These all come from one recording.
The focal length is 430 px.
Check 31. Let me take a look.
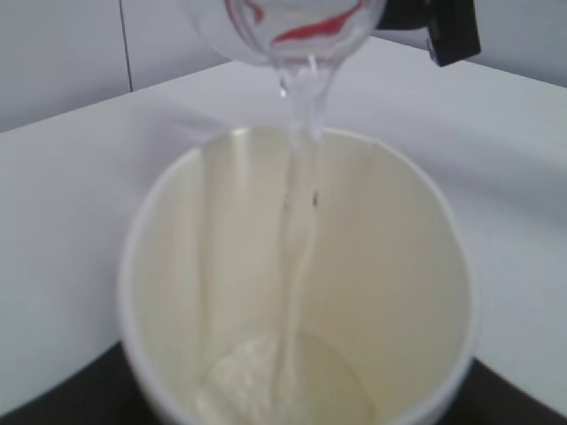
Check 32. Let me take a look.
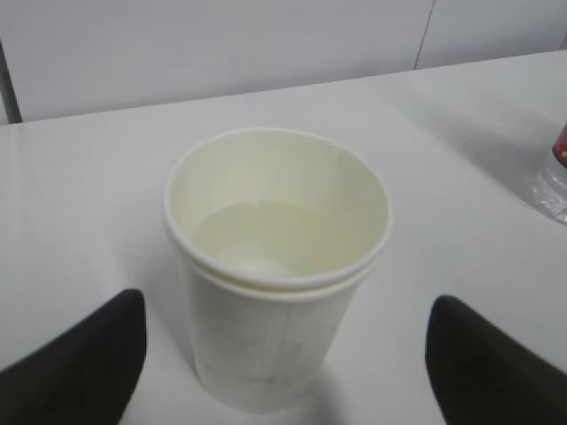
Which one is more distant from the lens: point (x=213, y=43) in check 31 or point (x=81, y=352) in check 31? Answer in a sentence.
Seen from the camera, of point (x=213, y=43) in check 31 and point (x=81, y=352) in check 31 the further one is point (x=213, y=43) in check 31.
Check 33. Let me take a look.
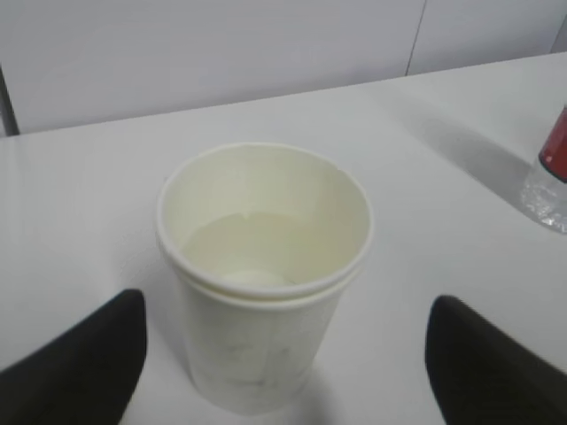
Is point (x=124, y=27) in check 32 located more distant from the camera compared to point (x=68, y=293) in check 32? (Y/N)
Y
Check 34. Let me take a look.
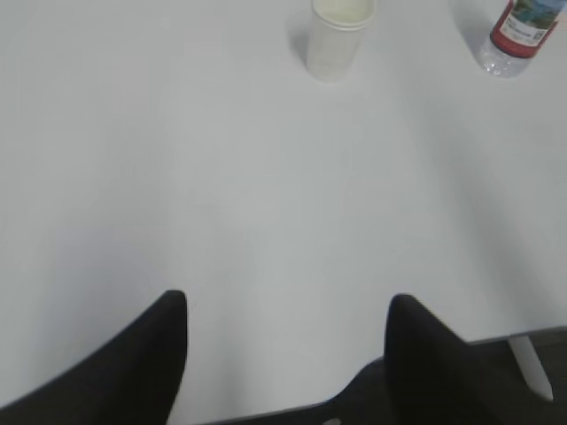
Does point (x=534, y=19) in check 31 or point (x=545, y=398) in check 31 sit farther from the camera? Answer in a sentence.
Comparing point (x=545, y=398) in check 31 and point (x=534, y=19) in check 31, the more distant object is point (x=534, y=19) in check 31.
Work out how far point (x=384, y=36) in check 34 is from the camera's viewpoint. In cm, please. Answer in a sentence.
Along the camera's viewing axis, point (x=384, y=36) in check 34 is 59.8 cm out.
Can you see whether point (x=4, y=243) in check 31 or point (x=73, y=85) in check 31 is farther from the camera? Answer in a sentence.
Out of point (x=4, y=243) in check 31 and point (x=73, y=85) in check 31, the one further from the camera is point (x=73, y=85) in check 31.
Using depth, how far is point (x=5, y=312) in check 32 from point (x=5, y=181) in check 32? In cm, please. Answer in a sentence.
A string stretched from point (x=5, y=312) in check 32 to point (x=5, y=181) in check 32 would measure 10.0 cm.
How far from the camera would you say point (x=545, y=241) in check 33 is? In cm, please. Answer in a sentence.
The range from the camera to point (x=545, y=241) in check 33 is 27.7 cm.
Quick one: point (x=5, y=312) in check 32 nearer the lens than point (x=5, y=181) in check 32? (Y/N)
Y
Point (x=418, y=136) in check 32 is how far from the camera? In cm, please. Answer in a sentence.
From the look of it, point (x=418, y=136) in check 32 is 35.4 cm from the camera.
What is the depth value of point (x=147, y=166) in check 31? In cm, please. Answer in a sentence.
Seen from the camera, point (x=147, y=166) in check 31 lies at a depth of 30.7 cm.
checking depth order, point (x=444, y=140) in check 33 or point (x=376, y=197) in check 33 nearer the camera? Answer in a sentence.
Of point (x=376, y=197) in check 33 and point (x=444, y=140) in check 33, the one nearer the lens is point (x=376, y=197) in check 33.
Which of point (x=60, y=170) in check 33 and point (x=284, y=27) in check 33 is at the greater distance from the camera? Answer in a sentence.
Of point (x=60, y=170) in check 33 and point (x=284, y=27) in check 33, the one farther from the camera is point (x=284, y=27) in check 33.
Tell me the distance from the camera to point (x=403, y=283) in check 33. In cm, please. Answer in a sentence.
Seen from the camera, point (x=403, y=283) in check 33 lies at a depth of 23.4 cm.
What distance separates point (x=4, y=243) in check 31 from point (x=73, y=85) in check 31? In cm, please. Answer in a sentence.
Measured in 3D, the distance from point (x=4, y=243) in check 31 to point (x=73, y=85) in check 31 is 18.5 cm.
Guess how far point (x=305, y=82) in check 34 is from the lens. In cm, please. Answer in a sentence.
In camera coordinates, point (x=305, y=82) in check 34 has a depth of 53.0 cm.
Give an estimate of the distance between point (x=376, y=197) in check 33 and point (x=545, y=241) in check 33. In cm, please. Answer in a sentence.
The estimated distance from point (x=545, y=241) in check 33 to point (x=376, y=197) in check 33 is 10.7 cm.
